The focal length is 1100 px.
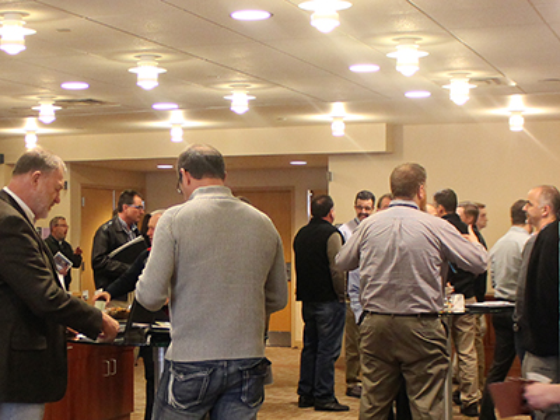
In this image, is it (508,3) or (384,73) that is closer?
(508,3)

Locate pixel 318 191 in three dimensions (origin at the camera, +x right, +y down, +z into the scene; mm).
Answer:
(475, -239, 14066)

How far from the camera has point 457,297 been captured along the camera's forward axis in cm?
627

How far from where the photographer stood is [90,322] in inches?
141

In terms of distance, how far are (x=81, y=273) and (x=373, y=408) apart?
9.80 metres

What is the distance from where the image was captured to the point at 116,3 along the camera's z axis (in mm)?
5292

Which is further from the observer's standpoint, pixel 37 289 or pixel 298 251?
pixel 298 251

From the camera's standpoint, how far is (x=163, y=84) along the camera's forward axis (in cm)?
839

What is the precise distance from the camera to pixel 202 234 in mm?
3594

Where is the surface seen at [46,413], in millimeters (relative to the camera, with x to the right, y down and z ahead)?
(-1184, 1039, 5517)

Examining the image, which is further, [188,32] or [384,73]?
[384,73]

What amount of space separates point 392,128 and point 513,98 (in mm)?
2465

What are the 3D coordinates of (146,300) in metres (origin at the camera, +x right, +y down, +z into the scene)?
(-0.44, 0.30, 3.62)

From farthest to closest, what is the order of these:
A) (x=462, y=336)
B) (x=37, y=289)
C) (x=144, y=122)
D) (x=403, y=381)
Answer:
1. (x=144, y=122)
2. (x=462, y=336)
3. (x=403, y=381)
4. (x=37, y=289)

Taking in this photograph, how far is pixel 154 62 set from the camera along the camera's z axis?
7.13m

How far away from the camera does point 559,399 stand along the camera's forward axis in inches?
105

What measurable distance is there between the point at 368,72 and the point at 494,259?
5.15ft

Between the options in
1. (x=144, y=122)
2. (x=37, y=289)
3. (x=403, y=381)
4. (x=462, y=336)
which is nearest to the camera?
(x=37, y=289)

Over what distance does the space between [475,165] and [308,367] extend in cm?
468

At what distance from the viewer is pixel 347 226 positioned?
358 inches

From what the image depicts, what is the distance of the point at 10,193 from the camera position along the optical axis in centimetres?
362

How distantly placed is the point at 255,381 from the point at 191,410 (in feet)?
0.78

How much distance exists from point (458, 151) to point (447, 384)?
6.84 metres
